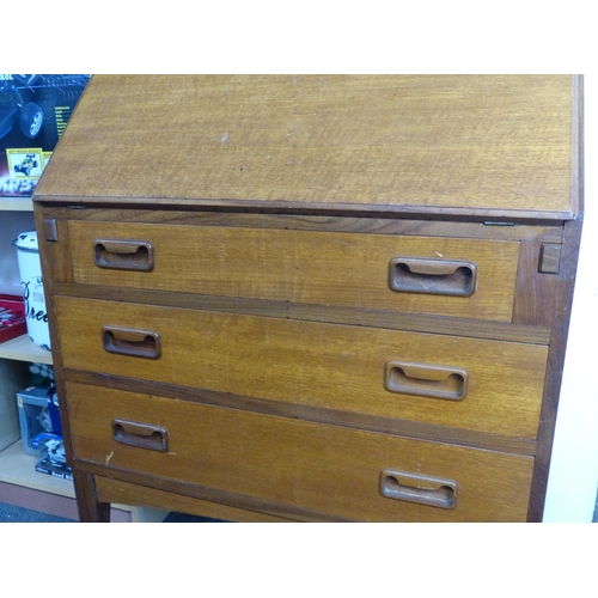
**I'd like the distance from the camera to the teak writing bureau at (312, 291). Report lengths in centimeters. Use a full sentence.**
The z-distance from the camera to the teak writing bureau at (312, 291) is 114.5 centimeters.

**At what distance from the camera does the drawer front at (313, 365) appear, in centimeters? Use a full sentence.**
The depth of the drawer front at (313, 365) is 117.1 centimeters.

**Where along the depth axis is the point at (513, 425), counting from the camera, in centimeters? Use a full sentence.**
The point at (513, 425) appears at a camera distance of 110.0 centimeters.

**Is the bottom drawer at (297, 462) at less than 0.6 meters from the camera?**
No

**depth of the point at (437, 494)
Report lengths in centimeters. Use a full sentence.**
The distance from the camera to the point at (437, 494) is 116.3 centimeters.

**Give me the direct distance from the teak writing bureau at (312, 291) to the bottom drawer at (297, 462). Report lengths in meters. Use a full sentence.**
The teak writing bureau at (312, 291) and the bottom drawer at (297, 462) sit about 0.267 meters from each other.

